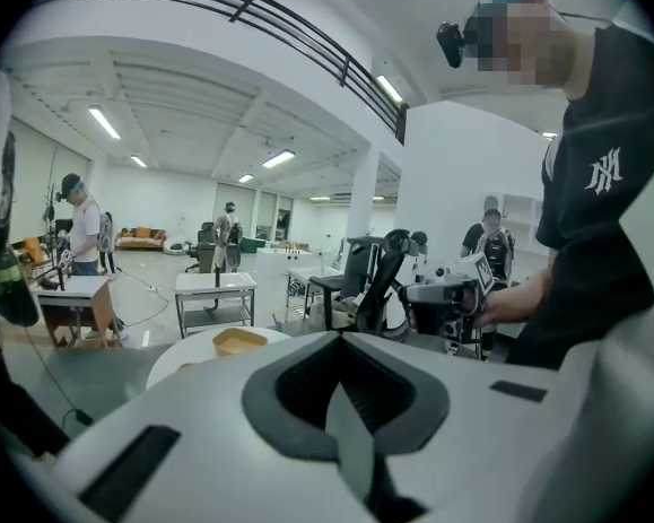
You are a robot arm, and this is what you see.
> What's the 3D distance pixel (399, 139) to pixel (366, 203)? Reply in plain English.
Measured point to point, pixel (399, 139) and pixel (366, 203) are 172.3 centimetres apart.
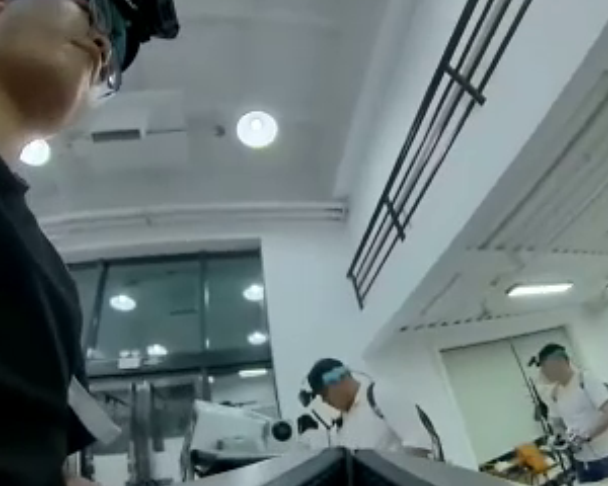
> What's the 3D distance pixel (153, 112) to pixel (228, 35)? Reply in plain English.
Measured point to point, pixel (153, 112) and pixel (228, 35) are 133.4 centimetres apart.
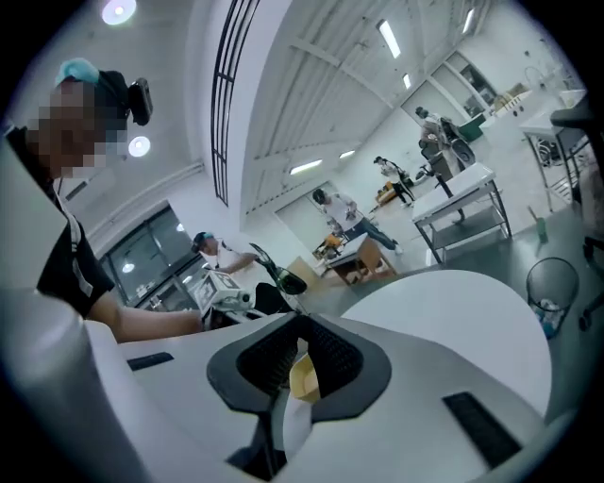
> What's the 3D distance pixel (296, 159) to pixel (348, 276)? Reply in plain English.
Measured point to point, pixel (296, 159) and pixel (348, 276) are 298.3 centimetres apart.
